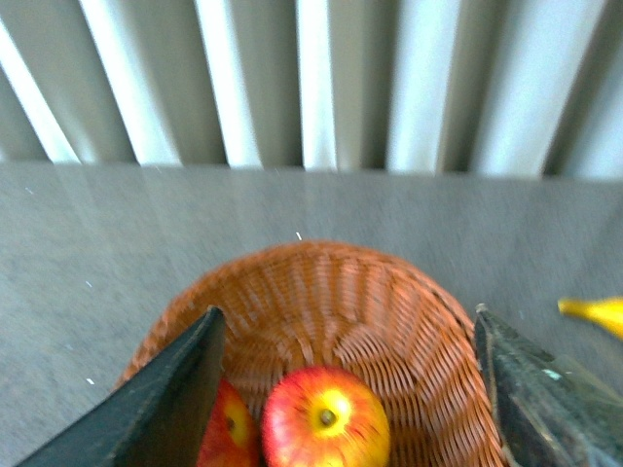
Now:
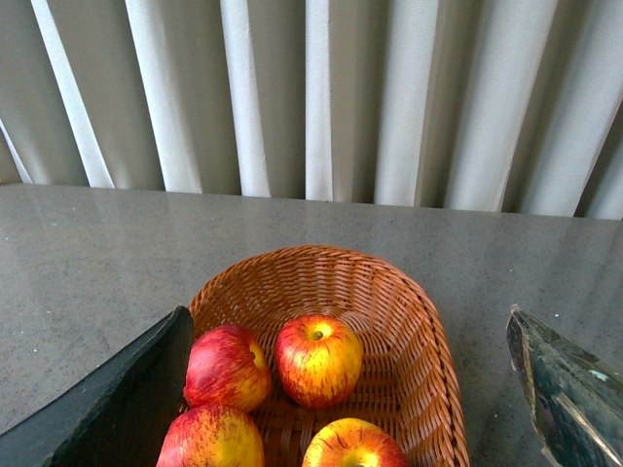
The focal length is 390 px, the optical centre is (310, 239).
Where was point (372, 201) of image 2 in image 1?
[384, 166]
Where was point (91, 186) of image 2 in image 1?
[51, 160]
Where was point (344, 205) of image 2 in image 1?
[350, 177]
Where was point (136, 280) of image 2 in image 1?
[96, 285]
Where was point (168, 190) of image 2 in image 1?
[141, 162]
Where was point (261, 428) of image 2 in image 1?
out of view
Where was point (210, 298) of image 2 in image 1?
[176, 324]
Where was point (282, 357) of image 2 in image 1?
[269, 428]
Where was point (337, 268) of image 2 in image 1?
[344, 269]
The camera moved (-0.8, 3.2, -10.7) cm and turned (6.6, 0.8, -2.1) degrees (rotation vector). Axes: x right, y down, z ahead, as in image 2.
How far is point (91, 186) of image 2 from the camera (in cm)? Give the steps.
Same point in image 1: (51, 160)
Lens distortion: small
Corrected for the turn = (51, 160) rotated by (-6.6, -0.8, 2.1) degrees = (50, 196)
Parallax in x = 50 - 91 = -41 px
Pixels from centre = 50 - 310 = -260 px
Depth = (focal length · move right - pixels from centre · move ahead) / parallax = (390 · (-0.8) - (-260) · (-10.7)) / (-41) = (-312 - 2782) / (-41) = -3094 / (-41) = 75.5 cm
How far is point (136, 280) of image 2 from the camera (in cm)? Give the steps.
Same point in image 1: (96, 285)
Lens distortion: small
Corrected for the turn = (96, 285) rotated by (-6.6, -0.8, 2.1) degrees = (82, 324)
Parallax in x = 82 - 136 = -54 px
Pixels from centre = 82 - 310 = -228 px
Depth = (focal length · move right - pixels from centre · move ahead) / parallax = (390 · (-0.8) - (-228) · (-10.7)) / (-54) = (-312 - 2439.6) / (-54) = -2751.6 / (-54) = 51.0 cm
